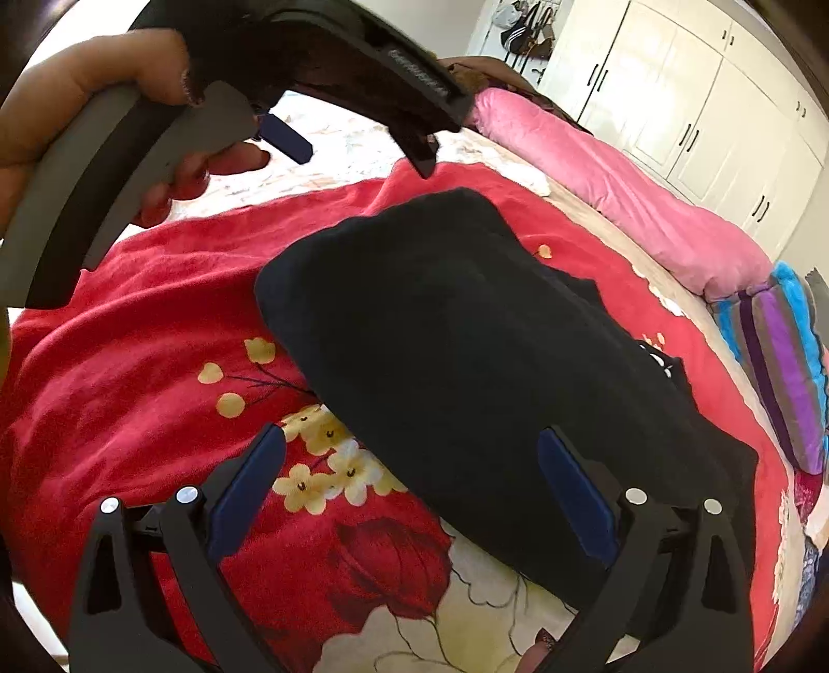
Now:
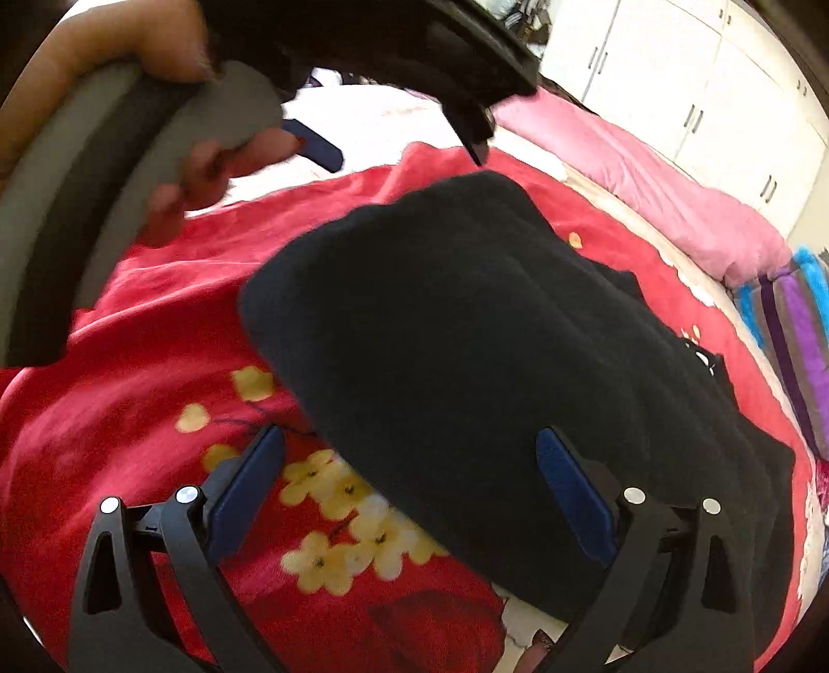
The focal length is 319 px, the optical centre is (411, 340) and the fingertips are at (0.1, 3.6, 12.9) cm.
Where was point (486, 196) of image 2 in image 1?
[460, 210]
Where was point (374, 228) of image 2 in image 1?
[360, 236]
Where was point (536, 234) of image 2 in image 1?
[503, 245]
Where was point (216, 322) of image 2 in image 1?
[233, 302]
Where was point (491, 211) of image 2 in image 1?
[464, 224]
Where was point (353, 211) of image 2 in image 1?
[346, 220]
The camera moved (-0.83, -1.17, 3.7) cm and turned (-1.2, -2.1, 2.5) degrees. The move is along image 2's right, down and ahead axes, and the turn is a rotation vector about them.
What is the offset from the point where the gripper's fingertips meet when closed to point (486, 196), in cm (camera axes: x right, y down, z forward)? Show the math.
Match in image 1: (460, 210)
Lens distortion: too large to triangulate
Estimated depth ≈ 18.5 cm
Right of the camera ≈ 4.8 cm
Down from the camera ≈ -9.2 cm
From the fingertips = (right, down, depth) - fingertips = (4.8, -9.2, 18.5) - (0.1, 3.6, 12.9) = (4.7, -12.8, 5.6) cm
If I closed now, would that point be between the fingertips? no
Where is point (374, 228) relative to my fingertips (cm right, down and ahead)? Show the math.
Match in image 1: (360, 236)
Lens distortion: small
With the camera's turn undone = (360, 236) rotated by (1.2, 2.1, -2.5) degrees = (367, 231)
Disparity in x = 367 - 374 = -7 px, too small to triangulate
Estimated depth ≈ 12.5 cm
Right of the camera ≈ -1.6 cm
Down from the camera ≈ -4.6 cm
From the fingertips = (right, down, depth) - fingertips = (-1.6, -4.6, 12.5) - (0.1, 3.6, 12.9) = (-1.7, -8.2, -0.4) cm
If I closed now, would that point be between the fingertips? no
